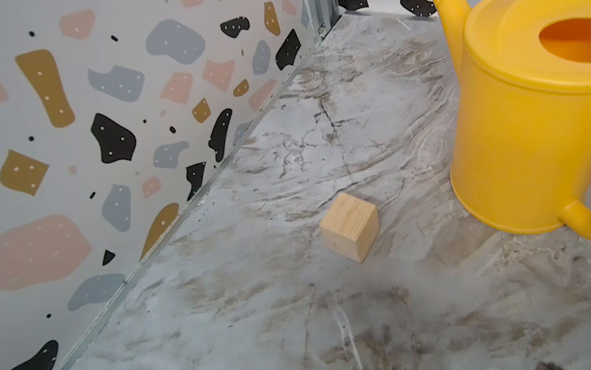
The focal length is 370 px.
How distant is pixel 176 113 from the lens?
374 mm

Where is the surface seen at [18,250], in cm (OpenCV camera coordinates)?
(-18.9, 4.2, 29.3)

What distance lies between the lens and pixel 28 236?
0.968ft

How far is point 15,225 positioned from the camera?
0.944 feet

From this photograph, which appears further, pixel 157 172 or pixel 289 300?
pixel 157 172

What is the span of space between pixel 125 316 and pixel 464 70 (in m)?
0.277

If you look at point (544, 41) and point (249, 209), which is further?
point (249, 209)

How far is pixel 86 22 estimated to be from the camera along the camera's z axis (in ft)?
0.966

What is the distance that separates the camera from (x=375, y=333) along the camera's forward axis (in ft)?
0.739

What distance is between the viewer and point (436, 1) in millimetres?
255

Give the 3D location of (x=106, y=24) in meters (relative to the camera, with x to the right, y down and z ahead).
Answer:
(-0.140, -0.115, 0.306)

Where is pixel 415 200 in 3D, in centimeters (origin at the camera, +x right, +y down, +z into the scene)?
(9.5, 1.2, 27.5)

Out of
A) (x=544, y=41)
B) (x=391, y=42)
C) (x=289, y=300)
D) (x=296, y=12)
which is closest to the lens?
(x=544, y=41)

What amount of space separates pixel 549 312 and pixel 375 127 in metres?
0.199

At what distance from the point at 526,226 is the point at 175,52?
1.073 ft

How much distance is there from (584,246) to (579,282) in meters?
0.026

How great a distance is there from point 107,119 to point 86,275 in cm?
12.2

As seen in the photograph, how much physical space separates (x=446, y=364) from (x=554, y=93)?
150mm

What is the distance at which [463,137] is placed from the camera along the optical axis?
0.227m

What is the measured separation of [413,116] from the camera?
332 millimetres

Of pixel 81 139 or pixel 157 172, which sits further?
pixel 157 172

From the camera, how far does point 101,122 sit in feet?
1.049

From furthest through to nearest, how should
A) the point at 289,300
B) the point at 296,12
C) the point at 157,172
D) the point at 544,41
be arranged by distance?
the point at 296,12, the point at 157,172, the point at 289,300, the point at 544,41
